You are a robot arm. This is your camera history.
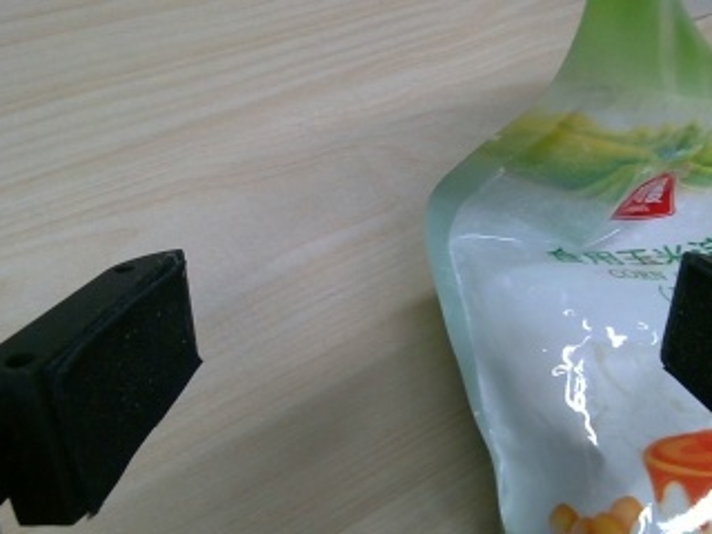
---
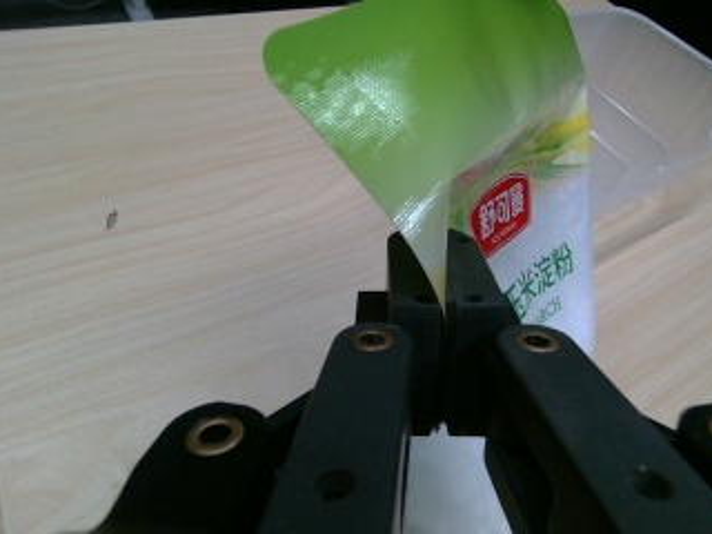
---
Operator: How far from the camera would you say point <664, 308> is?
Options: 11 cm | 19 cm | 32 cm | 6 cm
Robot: 32 cm
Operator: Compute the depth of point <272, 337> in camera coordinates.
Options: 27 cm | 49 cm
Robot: 27 cm
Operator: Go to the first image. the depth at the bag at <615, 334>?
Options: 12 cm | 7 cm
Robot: 12 cm
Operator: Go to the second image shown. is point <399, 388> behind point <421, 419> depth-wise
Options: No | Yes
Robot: No
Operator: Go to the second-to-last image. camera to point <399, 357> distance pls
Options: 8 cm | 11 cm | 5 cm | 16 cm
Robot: 16 cm
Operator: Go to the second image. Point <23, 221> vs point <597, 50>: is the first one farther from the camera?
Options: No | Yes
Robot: No
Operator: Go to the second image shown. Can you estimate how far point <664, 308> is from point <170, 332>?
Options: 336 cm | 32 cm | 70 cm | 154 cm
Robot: 32 cm
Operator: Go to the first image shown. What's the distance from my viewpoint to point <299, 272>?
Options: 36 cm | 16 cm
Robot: 16 cm
